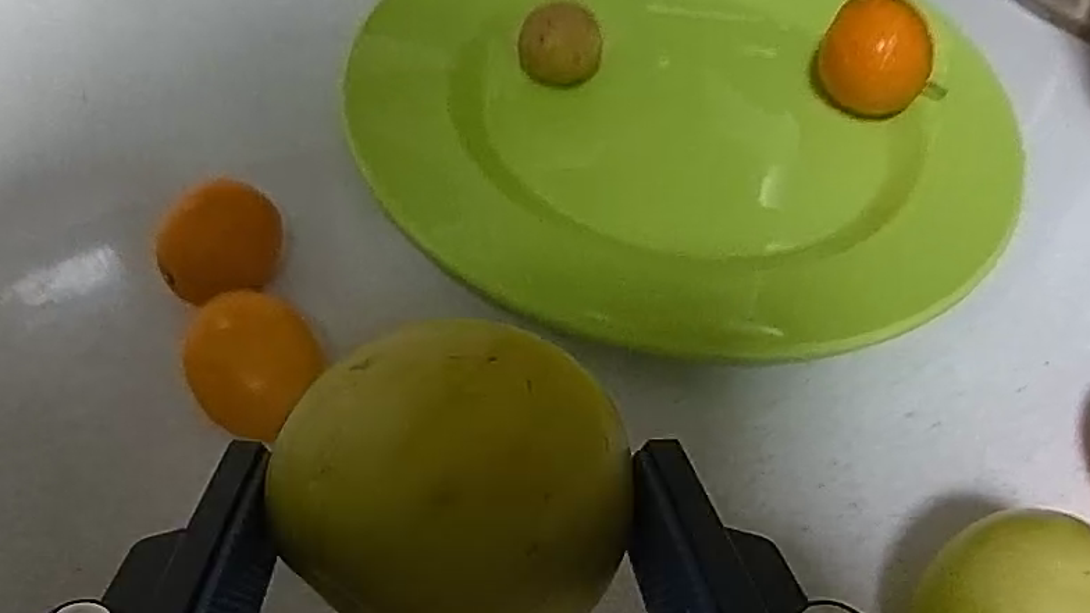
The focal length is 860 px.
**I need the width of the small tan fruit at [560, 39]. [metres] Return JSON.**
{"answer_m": 0.027}

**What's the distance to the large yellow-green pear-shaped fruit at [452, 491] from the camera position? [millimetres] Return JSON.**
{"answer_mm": 94}

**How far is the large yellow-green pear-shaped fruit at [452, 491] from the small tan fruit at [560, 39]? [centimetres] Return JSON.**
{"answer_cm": 19.6}

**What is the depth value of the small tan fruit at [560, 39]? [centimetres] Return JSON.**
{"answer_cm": 26.6}

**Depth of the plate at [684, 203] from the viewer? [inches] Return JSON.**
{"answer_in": 9.4}

